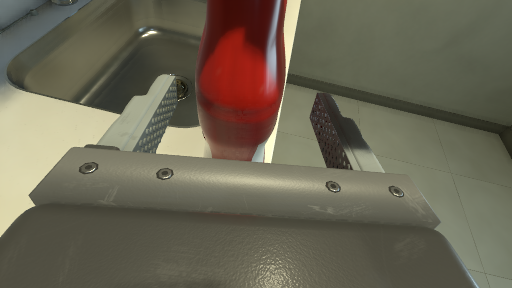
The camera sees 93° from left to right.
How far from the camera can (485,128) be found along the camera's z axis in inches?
75.72

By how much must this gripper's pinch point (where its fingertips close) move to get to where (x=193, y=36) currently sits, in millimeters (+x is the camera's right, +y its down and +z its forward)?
(-207, -337, 675)

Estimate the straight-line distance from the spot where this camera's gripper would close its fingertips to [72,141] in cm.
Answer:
35.5

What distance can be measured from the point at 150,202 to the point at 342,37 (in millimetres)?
1786

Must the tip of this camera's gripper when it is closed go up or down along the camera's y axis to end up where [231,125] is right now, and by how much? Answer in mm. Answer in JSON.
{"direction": "down", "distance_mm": 21}

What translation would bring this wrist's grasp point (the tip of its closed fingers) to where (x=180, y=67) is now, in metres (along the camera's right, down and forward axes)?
(-0.230, -0.209, 0.604)

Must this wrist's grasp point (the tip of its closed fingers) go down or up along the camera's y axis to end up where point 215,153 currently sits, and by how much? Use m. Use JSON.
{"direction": "down", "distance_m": 0.036}

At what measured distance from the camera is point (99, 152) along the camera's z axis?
0.242ft

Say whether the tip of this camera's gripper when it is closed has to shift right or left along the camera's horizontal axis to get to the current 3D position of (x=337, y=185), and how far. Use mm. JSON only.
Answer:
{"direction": "right", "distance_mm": 31}

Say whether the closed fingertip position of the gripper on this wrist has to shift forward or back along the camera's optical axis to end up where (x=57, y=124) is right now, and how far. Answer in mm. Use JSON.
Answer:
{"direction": "forward", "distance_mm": 233}

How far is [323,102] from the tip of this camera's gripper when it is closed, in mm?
49

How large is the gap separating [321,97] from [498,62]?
2074 mm

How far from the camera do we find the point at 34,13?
0.546 m

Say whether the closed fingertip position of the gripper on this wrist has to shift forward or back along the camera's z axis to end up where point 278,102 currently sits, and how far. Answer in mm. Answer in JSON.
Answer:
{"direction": "back", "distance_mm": 34}

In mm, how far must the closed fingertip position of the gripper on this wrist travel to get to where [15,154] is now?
396

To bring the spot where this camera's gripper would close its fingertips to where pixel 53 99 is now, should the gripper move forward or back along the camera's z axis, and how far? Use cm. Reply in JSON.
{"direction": "forward", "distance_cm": 26.1}

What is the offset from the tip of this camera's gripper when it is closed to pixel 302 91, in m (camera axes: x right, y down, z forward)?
(0.369, -0.380, 1.751)

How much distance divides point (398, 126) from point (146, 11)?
178.7 centimetres

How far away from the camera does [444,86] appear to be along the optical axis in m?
1.725

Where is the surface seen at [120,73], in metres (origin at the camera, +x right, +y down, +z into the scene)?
(-0.393, -0.205, 0.711)
